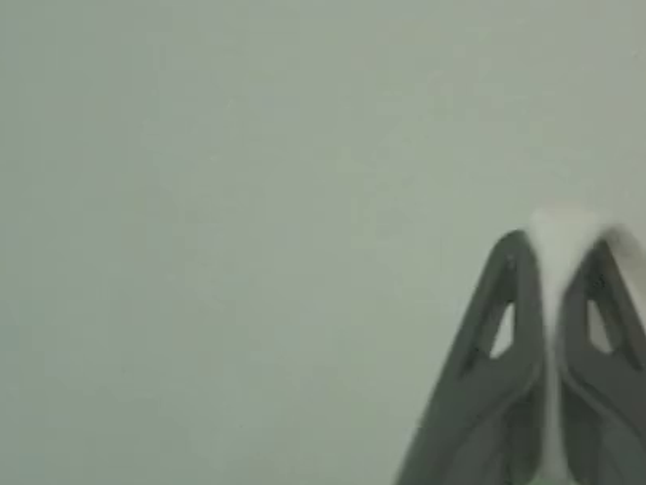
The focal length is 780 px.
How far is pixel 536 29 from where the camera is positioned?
161mm

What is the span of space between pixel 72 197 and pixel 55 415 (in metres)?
0.053

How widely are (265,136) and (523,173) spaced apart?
5.6 centimetres

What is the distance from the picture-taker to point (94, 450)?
0.690 feet

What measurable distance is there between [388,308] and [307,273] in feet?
0.064

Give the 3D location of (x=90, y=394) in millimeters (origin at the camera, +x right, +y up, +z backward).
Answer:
(-51, -35, -207)

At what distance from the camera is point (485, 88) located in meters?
0.167

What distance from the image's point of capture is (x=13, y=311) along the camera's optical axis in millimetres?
205

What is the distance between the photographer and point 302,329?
7.52 inches

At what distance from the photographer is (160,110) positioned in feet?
0.605

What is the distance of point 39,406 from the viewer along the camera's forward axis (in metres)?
0.210

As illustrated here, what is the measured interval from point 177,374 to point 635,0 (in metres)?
0.133

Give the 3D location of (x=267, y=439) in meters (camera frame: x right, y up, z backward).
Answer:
(-0.012, -0.046, -0.200)

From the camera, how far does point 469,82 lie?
6.58 inches

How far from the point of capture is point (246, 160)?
183mm

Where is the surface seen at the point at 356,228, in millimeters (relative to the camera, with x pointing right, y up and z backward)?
(8, 3, -182)
